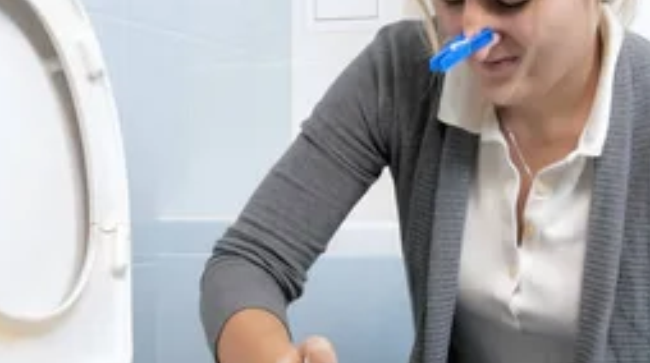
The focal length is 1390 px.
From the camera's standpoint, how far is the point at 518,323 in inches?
45.6

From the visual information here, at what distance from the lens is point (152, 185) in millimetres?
1681

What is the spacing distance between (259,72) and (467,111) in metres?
0.85

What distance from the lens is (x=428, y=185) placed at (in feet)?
3.88

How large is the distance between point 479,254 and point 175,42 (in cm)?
70

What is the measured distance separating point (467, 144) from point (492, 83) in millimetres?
106

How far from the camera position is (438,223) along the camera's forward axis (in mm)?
1156

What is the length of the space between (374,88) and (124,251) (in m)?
0.26

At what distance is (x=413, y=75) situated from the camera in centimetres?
120

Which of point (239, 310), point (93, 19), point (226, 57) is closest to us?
point (239, 310)

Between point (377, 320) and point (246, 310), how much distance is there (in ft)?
1.83

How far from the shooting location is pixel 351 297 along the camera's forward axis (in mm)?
1633

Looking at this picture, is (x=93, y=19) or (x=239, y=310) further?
(x=93, y=19)

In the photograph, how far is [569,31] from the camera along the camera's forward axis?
42.1 inches

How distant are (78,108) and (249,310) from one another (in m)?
0.23

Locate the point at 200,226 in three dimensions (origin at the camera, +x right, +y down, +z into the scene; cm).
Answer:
(-15, 6, 171)

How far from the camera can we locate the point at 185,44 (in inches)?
69.7

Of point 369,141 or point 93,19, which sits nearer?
point 369,141

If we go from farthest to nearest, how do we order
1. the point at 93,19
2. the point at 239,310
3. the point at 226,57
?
the point at 226,57
the point at 93,19
the point at 239,310

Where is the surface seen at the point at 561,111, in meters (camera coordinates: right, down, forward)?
(0.20, -0.06, 1.17)

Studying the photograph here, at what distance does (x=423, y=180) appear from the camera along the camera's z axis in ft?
3.89

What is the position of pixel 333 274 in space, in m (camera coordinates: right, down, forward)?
(0.01, 0.11, 1.64)

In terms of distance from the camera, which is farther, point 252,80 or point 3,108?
point 252,80
